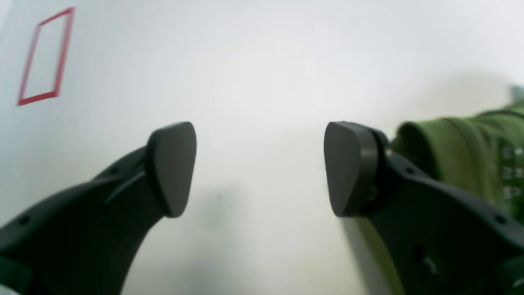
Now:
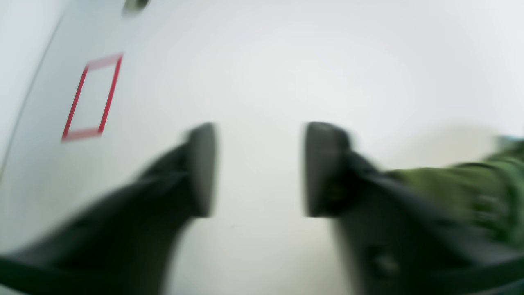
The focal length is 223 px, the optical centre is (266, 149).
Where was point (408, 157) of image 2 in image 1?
[412, 112]
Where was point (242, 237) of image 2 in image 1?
[226, 211]
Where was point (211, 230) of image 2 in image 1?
[190, 205]
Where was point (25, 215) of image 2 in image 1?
out of view
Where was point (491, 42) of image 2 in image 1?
out of view
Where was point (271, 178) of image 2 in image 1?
[256, 143]
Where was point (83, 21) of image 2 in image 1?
out of view
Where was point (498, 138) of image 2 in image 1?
[510, 87]
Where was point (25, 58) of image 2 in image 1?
out of view
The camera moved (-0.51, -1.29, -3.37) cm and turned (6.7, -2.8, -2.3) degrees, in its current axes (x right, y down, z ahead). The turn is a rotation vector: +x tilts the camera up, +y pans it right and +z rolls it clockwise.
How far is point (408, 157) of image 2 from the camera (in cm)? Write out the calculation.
Match in image 1: (412, 112)
Lens distortion: small
With the camera's turn undone = (412, 112) rotated by (-6.7, 2.8, 2.3) degrees = (427, 144)
Disparity in x = 427 - 408 = 19 px
Pixels from centre = 427 - 266 = 161 px
Depth = (focal length * move right - pixels from centre * move ahead) / disparity = (223 * (-0.51) - 161 * (-3.37)) / 19 = (-113.73 - (-542.57)) / 19 = 428.84 / 19 = 22.6 cm
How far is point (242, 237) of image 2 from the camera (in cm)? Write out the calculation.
Match in image 1: (226, 211)
Lens distortion: small
With the camera's turn undone = (226, 211) rotated by (-6.7, 2.8, 2.3) degrees = (233, 238)
Disparity in x = 233 - 242 = -9 px, too small to triangulate
Estimated depth ~ 24.0 cm
